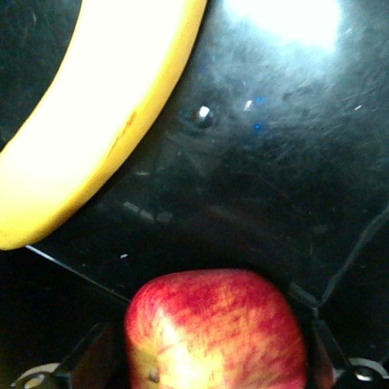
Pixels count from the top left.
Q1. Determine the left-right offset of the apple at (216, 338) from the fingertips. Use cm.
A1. Right 0.4 cm

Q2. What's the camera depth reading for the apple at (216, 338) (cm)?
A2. ~11.9 cm

